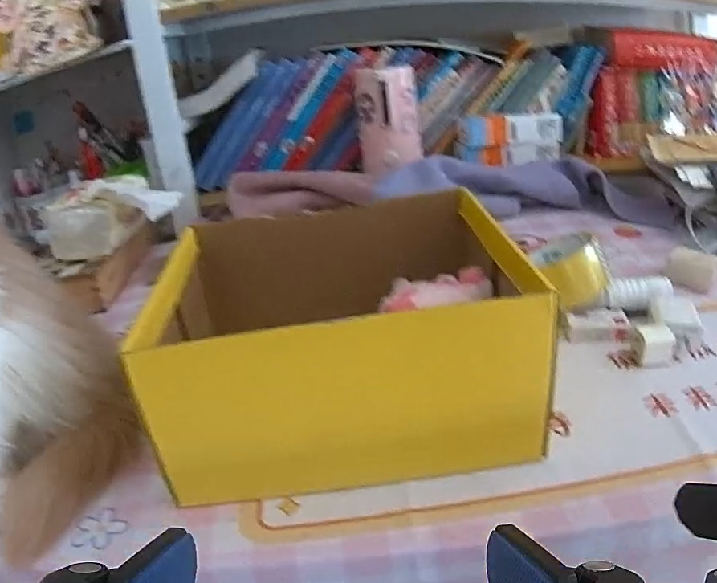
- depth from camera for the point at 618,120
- 0.906 m
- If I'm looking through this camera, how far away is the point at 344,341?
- 0.309 m
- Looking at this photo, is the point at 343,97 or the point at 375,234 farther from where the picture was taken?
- The point at 343,97
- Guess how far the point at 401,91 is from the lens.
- 0.782 m
